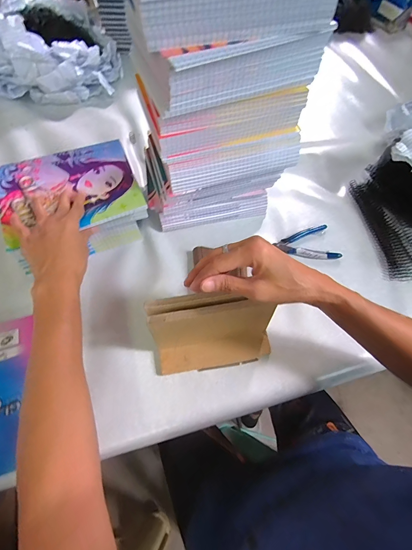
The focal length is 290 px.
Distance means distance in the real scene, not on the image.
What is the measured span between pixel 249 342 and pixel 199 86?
32.9cm

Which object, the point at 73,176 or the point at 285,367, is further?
the point at 73,176

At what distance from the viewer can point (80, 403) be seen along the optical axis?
29.3cm

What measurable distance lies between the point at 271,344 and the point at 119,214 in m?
0.295

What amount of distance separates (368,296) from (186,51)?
44.7 cm

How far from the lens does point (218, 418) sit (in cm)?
38.7

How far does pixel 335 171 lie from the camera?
1.988ft

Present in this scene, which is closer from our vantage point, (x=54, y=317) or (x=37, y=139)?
(x=54, y=317)

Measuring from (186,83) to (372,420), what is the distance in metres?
1.363

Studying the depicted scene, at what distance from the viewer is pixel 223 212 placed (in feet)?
1.727

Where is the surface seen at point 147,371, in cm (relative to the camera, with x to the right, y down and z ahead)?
(-8.1, 13.6, 41.1)

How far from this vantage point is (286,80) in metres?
0.347

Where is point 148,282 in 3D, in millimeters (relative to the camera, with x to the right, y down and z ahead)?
(-92, 11, 472)

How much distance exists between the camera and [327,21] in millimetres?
301

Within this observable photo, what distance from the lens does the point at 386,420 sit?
114.2 centimetres

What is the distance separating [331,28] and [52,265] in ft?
1.349

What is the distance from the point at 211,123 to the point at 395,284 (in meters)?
0.396

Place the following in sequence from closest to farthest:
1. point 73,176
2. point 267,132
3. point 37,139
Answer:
point 267,132
point 73,176
point 37,139

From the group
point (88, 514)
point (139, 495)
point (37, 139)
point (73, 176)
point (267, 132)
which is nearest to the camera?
point (88, 514)

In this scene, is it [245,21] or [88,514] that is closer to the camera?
[88,514]

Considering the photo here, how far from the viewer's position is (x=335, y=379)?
41.4cm

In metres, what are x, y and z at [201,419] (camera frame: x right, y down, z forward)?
(-0.005, 0.192, 0.386)

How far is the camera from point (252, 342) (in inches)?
16.57
